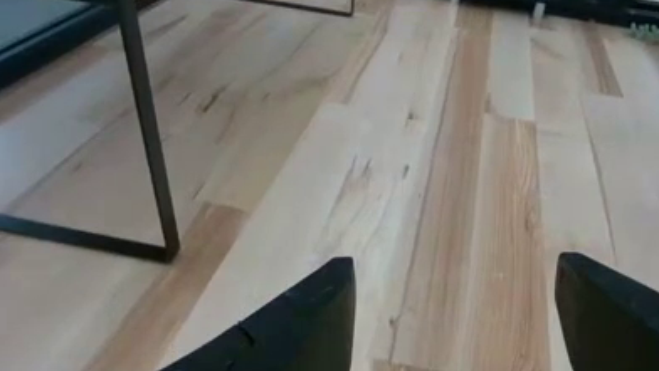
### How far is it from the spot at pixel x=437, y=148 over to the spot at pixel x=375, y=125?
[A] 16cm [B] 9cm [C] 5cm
C

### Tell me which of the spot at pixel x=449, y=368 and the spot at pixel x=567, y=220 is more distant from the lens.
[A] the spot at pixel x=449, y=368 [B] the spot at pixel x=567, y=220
B

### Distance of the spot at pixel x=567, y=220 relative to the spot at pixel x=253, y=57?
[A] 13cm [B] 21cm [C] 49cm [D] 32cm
D

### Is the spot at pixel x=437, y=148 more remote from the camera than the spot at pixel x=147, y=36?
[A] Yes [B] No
B

